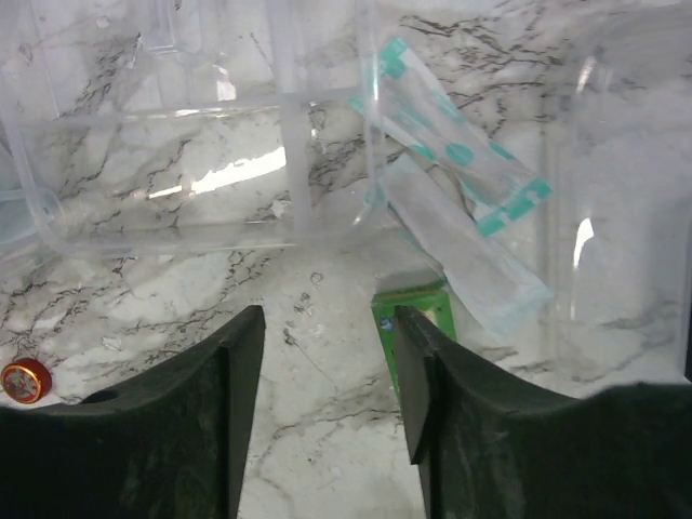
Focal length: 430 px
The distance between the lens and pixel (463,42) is 169mm.
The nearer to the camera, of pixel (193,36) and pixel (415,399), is pixel (415,399).
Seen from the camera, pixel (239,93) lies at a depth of 184mm.
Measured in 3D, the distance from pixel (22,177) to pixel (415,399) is 216mm.
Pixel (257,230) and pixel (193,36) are 87mm apart.
